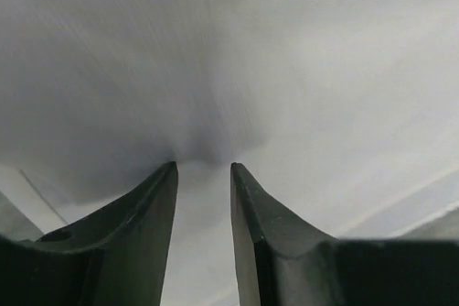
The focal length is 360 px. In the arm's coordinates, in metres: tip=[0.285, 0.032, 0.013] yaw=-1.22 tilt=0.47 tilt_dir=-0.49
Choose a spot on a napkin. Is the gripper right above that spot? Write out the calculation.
Napkin: pixel (289, 43)
Spot straight below the gripper: (195, 160)
Offset right in the picture ≈ 0.039 m
Offset up in the picture ≈ 0.049 m
Picture right, in the arm's axes = (cos(yaw), sin(yaw)) = (cos(-1.22), sin(-1.22)) = (0.344, -0.939)
Picture up, in the arm's axes = (-sin(yaw), cos(yaw)) = (0.939, 0.344)
Move = offset right × picture right + offset up × picture up = 0.039 × (0.344, -0.939) + 0.049 × (0.939, 0.344) = (0.059, -0.020) m
Goal = tip + move = (0.285, 0.032) + (0.059, -0.020) = (0.344, 0.012) m
Distance to move = √(0.059² + (-0.020)²) = 0.062 m
Lined up (within 0.02 m)? 0.062 ≥ 0.02, so no
